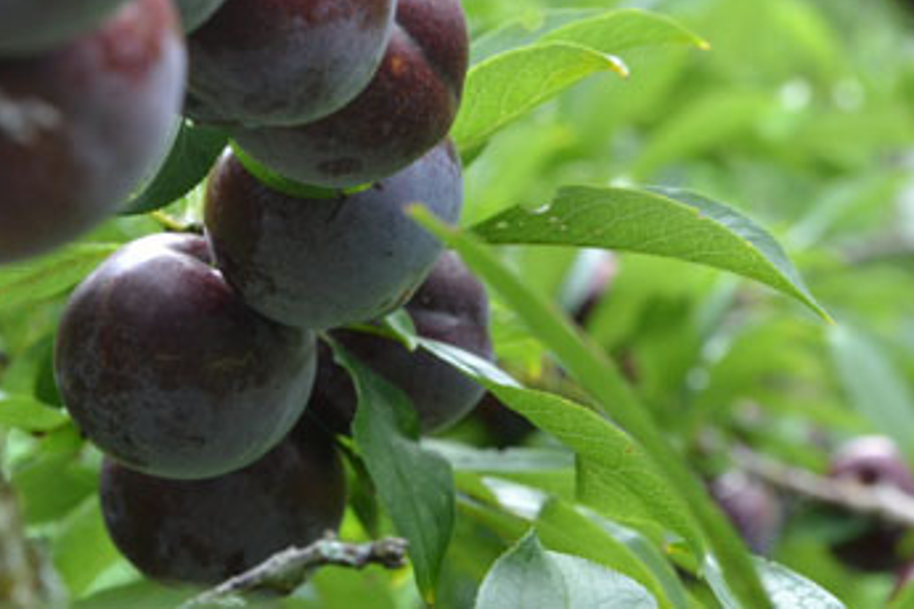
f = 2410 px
- the dark red plum at <298, 3> depth estimate (cm): 42.7
- which farther the thin twig at <875, 501> or the green leaf at <653, 231>: thin twig
- distance from the cluster of plum at <284, 242> to the green leaf at <653, 231> (cm): 7.9
